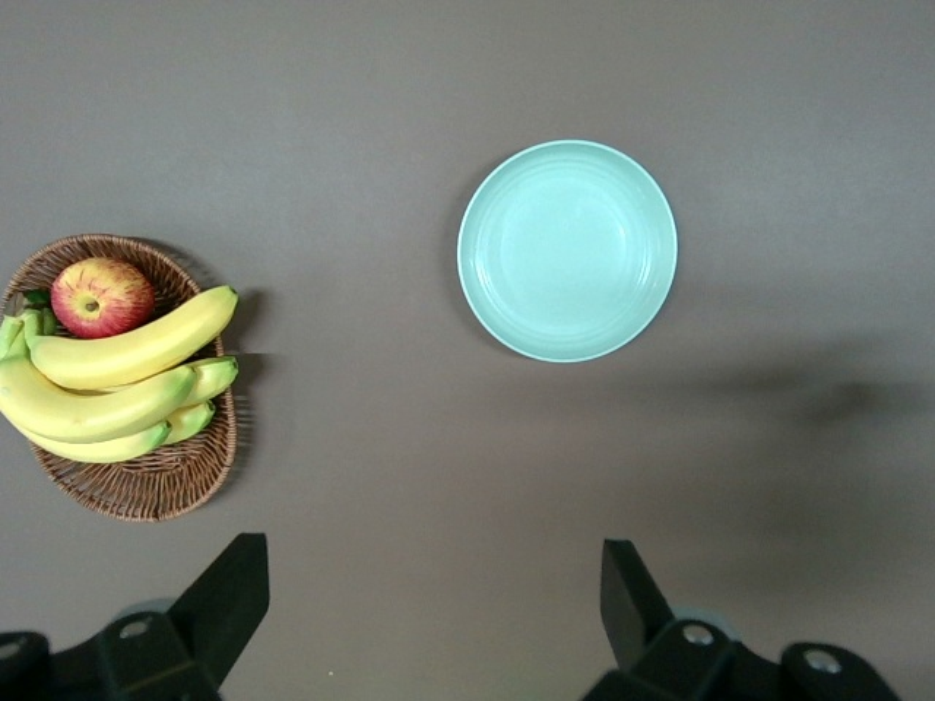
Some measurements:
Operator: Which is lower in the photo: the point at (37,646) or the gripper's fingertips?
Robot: In the photo, the point at (37,646) appears lower than the gripper's fingertips.
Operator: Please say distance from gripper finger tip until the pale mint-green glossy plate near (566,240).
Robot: I estimate 0.415 m.
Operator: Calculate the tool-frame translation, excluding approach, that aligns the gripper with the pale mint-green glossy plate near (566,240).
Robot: Shift 0.097 m right and 0.139 m up.
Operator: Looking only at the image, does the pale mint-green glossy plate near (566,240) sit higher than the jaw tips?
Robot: Yes.
